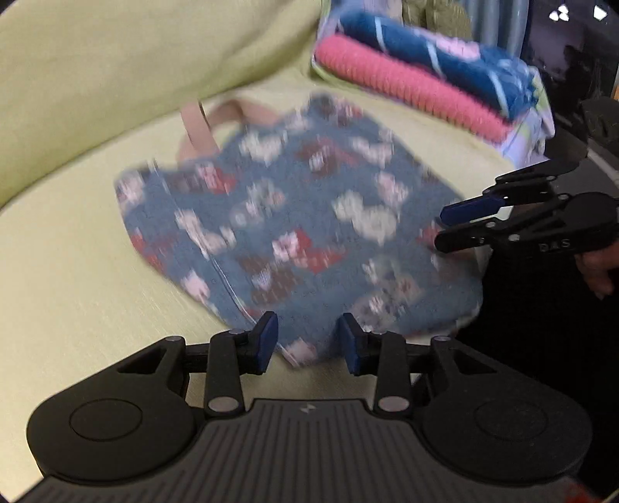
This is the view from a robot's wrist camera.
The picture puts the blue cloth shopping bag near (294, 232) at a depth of 0.22 meters.
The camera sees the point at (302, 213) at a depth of 0.23 meters.
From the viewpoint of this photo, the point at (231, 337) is 0.10 meters away.
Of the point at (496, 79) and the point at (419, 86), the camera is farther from the point at (419, 86).
